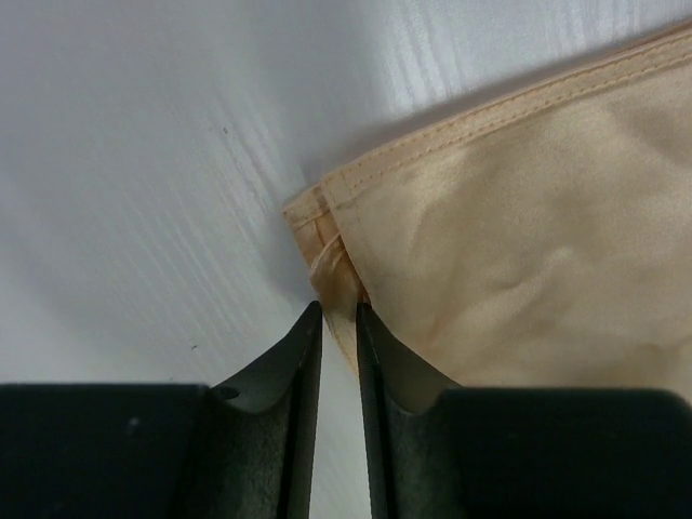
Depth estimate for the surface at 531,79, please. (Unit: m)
0.111

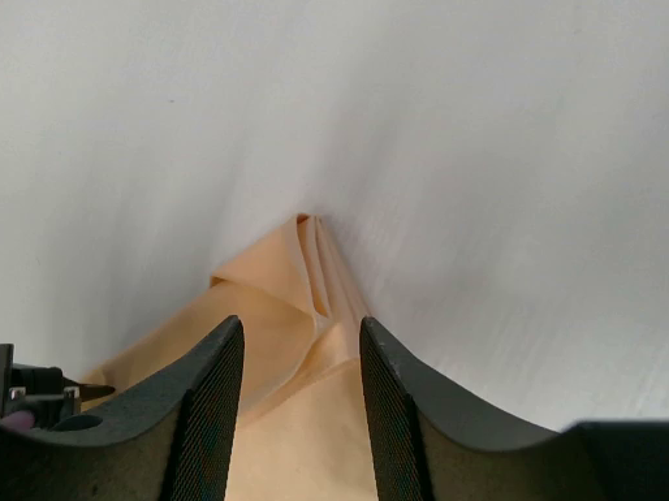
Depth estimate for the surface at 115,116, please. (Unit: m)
0.317

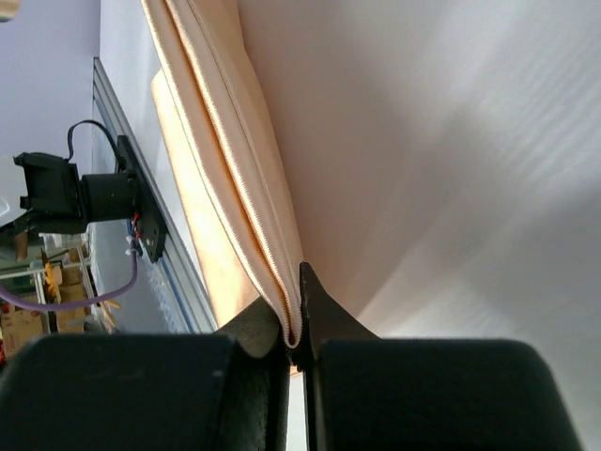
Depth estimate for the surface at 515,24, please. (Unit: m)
0.120

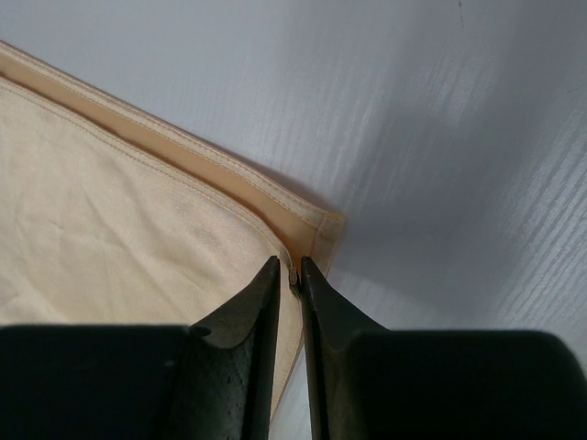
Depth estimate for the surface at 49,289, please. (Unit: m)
0.288

